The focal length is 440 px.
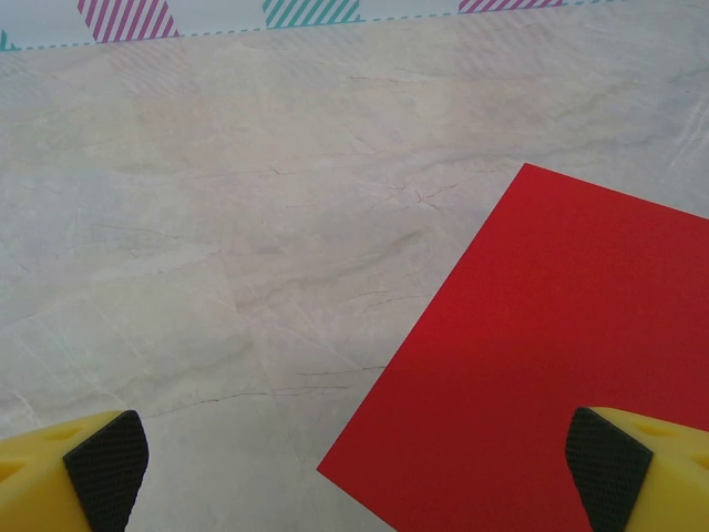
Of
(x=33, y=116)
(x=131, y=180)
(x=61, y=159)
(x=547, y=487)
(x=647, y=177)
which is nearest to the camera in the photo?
(x=547, y=487)

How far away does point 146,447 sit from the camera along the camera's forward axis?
3.73 inches

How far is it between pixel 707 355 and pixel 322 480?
152 millimetres

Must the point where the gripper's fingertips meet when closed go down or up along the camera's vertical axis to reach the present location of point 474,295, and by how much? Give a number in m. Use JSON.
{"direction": "up", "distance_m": 0.023}

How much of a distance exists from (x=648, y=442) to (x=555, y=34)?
1.129ft

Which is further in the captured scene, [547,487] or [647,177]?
[647,177]

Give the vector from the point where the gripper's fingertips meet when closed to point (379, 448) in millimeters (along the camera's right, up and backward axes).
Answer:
(9, -30, -64)

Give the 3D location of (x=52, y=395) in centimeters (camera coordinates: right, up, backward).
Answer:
(-12.6, -5.4, -18.3)

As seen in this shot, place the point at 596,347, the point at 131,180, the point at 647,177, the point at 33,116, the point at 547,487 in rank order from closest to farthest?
the point at 547,487 < the point at 596,347 < the point at 647,177 < the point at 131,180 < the point at 33,116

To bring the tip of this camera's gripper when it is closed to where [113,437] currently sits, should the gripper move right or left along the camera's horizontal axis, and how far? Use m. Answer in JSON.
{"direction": "left", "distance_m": 0.046}

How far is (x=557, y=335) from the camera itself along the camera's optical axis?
176 mm

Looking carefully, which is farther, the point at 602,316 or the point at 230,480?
the point at 602,316

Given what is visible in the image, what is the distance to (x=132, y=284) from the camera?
0.216 meters

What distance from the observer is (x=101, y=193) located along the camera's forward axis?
26.3cm

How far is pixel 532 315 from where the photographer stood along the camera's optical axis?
0.183 metres

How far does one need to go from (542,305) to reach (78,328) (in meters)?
0.211

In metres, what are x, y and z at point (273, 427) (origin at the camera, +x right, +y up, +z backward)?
(-0.029, -0.061, -0.165)

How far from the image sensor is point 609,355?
169 millimetres

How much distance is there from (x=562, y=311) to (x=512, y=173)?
0.089 m

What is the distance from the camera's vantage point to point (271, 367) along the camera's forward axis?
0.593ft

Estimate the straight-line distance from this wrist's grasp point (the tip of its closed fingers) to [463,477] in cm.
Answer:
7.6

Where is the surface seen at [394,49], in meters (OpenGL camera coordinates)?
(0.035, 0.169, -0.336)

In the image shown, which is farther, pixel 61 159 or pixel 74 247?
pixel 61 159

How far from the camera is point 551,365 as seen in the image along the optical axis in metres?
0.169

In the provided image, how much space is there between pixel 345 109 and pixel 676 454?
268 millimetres

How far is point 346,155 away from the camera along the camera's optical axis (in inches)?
10.28

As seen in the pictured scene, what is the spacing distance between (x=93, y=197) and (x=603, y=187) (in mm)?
289
